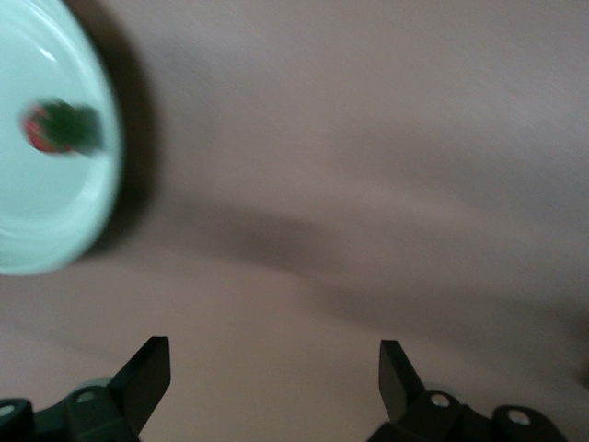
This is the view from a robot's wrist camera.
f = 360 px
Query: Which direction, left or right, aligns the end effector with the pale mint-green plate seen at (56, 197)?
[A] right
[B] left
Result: B
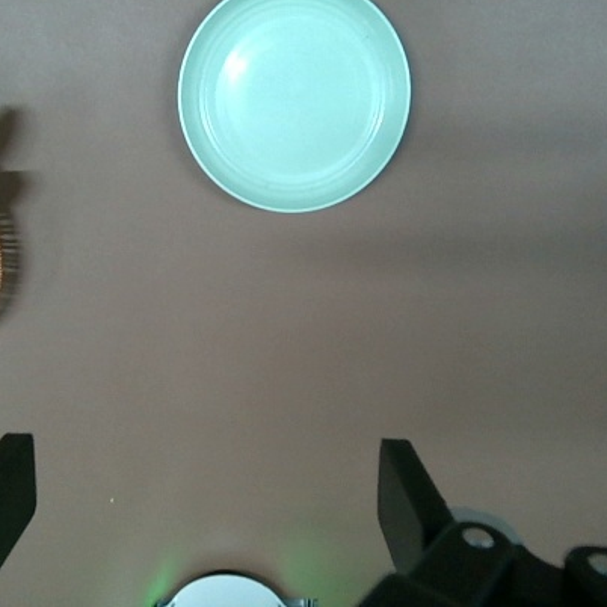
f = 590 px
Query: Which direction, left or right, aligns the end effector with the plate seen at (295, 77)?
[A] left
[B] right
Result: B
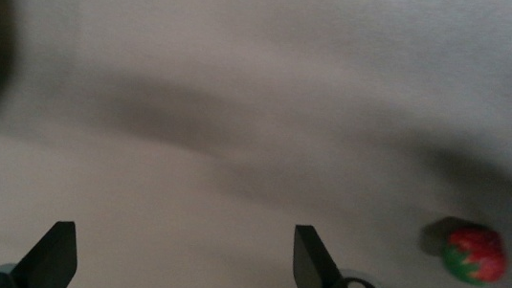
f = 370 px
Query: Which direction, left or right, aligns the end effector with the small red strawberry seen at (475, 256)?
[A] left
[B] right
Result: B
